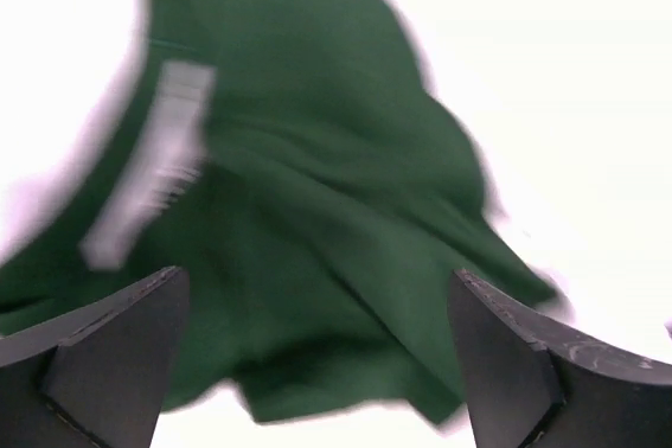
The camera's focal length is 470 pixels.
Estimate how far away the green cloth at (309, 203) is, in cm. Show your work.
Physical size ≈ 21.5 cm
Endpoints: (231, 380), (394, 15)
Size in the image = √((394 - 231)² + (380 - 15)²) = 400 px
Distance = focal length × physical size / size in the image = 470 × 21.5 / 400 = 25.3 cm
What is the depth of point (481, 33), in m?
0.240
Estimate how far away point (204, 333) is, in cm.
25.0
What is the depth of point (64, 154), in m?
0.204
